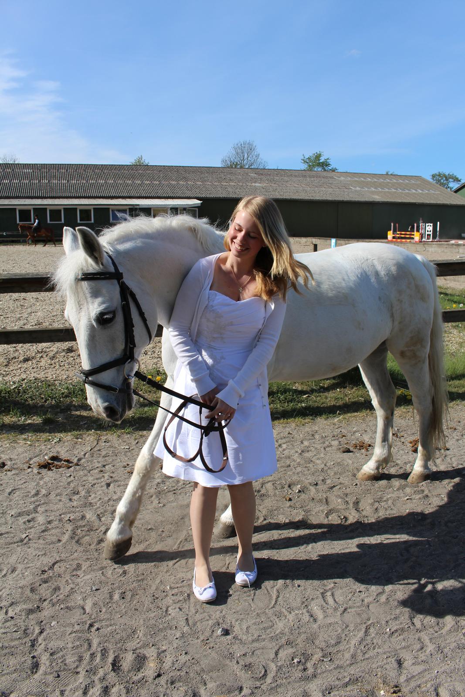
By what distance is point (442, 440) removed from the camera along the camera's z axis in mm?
4199

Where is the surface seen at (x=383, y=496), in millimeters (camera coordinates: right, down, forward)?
(1122, 1101, 3807)

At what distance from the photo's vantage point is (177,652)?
7.30ft

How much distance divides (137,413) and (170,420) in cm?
272

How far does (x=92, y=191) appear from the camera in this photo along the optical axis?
3494cm

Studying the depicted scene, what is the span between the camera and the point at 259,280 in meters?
2.41

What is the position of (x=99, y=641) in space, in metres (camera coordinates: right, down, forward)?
(-0.60, 1.31, 2.29)

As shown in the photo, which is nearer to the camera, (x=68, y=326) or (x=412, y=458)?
(x=412, y=458)

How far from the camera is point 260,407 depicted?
8.23 feet

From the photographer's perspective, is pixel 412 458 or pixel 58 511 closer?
pixel 58 511

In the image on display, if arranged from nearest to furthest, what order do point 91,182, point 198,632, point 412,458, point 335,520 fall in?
point 198,632, point 335,520, point 412,458, point 91,182

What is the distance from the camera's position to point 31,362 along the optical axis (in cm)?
634

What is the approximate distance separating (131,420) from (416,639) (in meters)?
3.47

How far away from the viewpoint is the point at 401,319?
152 inches

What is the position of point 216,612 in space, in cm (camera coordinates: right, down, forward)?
(-8, 129, 250)

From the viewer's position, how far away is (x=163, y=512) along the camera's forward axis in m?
3.52

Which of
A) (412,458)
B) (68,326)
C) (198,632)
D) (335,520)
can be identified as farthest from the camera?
(68,326)

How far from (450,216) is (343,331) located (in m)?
41.3

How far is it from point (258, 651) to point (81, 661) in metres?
0.76

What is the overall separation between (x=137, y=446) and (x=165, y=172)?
37.8m

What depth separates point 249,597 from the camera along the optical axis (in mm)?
2609

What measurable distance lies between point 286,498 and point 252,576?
3.53ft

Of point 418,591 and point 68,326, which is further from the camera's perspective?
point 68,326
